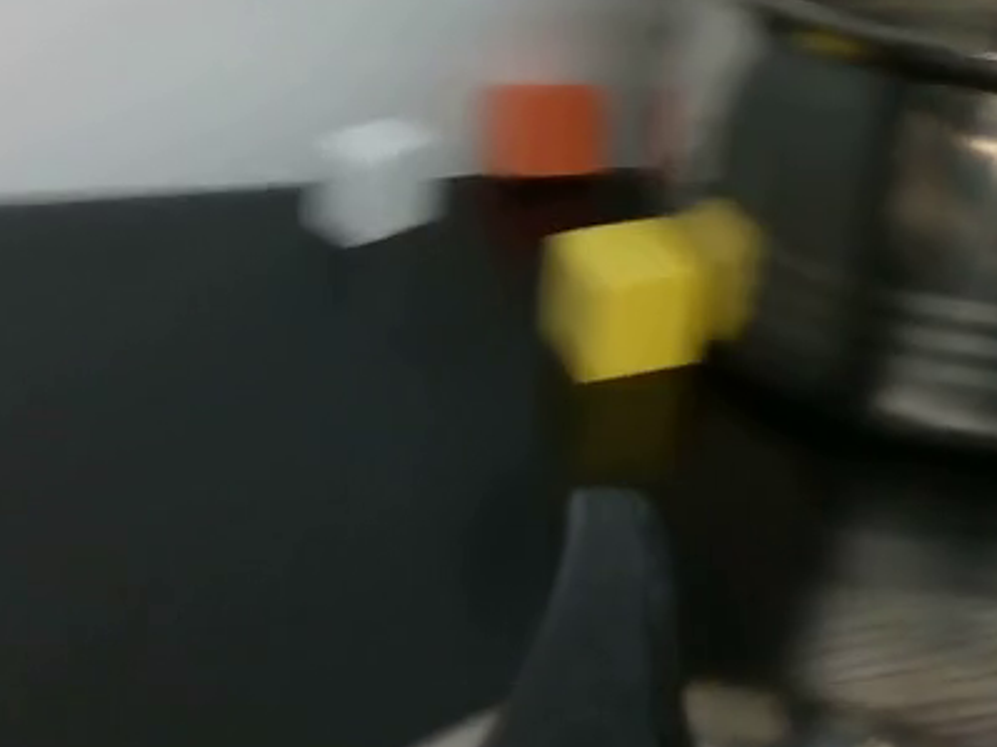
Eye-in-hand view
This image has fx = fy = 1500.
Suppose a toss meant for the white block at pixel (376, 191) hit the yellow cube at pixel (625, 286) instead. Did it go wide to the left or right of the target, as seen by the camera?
right
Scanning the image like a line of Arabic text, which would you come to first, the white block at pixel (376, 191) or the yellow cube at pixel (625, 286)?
the yellow cube
